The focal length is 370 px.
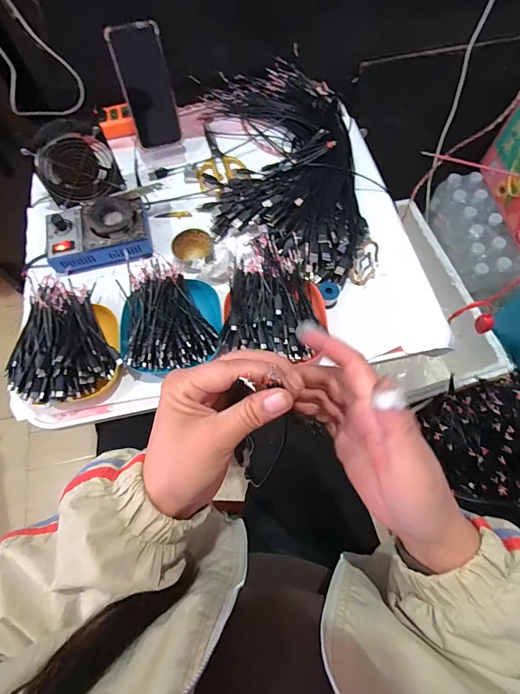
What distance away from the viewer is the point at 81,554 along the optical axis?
22.1cm

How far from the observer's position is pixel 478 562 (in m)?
0.223

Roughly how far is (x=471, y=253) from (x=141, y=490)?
961 millimetres

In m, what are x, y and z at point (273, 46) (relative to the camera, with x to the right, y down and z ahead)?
(0.024, -0.550, 0.673)

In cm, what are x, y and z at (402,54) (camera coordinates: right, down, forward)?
(27.4, -56.5, 71.1)

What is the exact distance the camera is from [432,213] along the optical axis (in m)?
1.056

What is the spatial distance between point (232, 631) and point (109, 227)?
51.5cm

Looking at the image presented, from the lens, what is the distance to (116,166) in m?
0.626

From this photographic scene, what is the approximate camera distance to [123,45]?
56.4 cm

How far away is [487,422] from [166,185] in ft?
2.255

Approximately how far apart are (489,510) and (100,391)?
618 mm

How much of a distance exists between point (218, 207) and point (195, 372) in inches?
16.67

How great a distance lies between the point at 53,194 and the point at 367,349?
55.5cm

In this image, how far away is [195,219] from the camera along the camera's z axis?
24.29 inches

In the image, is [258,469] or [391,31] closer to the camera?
[258,469]

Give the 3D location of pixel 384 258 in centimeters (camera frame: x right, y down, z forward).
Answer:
(19.3, -13.6, 56.9)

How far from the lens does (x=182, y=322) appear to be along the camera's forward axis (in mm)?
483

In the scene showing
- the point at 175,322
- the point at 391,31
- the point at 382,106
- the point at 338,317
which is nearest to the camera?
the point at 175,322

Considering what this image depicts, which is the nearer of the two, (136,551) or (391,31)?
(136,551)

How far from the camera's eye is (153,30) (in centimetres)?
56.2

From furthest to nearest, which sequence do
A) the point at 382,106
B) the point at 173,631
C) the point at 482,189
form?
the point at 482,189 > the point at 382,106 > the point at 173,631

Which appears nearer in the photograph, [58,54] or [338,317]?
[338,317]

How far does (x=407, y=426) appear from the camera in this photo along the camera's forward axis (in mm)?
203
